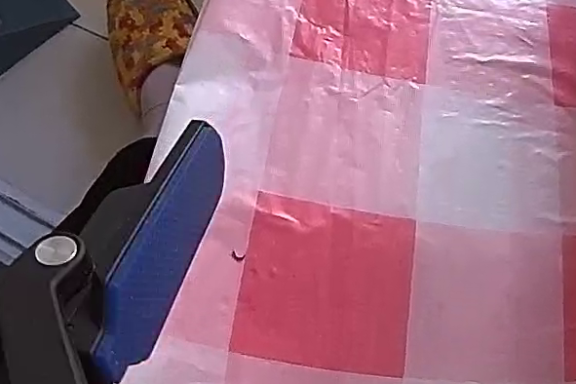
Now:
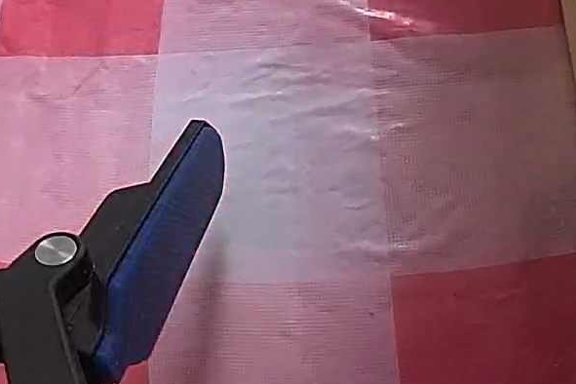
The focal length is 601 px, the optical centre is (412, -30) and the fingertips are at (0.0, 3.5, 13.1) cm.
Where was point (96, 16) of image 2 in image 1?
[377, 49]
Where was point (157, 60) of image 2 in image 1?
[424, 88]
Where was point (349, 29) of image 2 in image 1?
[541, 96]
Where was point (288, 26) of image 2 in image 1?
[505, 86]
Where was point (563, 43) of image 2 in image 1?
out of view
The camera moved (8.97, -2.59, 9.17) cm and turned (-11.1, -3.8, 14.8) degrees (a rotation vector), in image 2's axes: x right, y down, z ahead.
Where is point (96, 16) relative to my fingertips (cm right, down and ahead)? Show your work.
Match in image 1: (377, 49)
Lens distortion: too large to triangulate
Estimated depth ~ 14.5 cm
Right of the camera ~ -8.5 cm
Down from the camera ~ 1.2 cm
From the fingertips = (right, down, depth) - fingertips = (-8.5, 1.2, 14.5) - (0.0, 3.5, 13.1) = (-8.5, -2.3, 1.4) cm
Would closing now pinch that exact spot? no
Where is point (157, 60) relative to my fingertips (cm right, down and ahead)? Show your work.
Match in image 1: (424, 88)
Lens distortion: noticeable, but triangulation still works here
With the camera's turn undone = (424, 88) rotated by (11.1, 3.8, -14.8) degrees = (478, -40)
Disparity in x = 478 - 157 = 321 px
Pixels from centre = 478 - 412 = 66 px
Depth = (focal length * move right - pixels from centre * move ahead) / disparity = (601 * 8.97 - 66 * 9.17) / 321 = (5390.97 - 605.22) / 321 = 4785.75 / 321 = 14.9 cm
Right of the camera ~ -6.8 cm
Down from the camera ~ 2.4 cm
From the fingertips = (right, down, depth) - fingertips = (-6.8, 2.4, 14.9) - (0.0, 3.5, 13.1) = (-6.8, -1.1, 1.8) cm
Would closing now pinch that exact spot? no
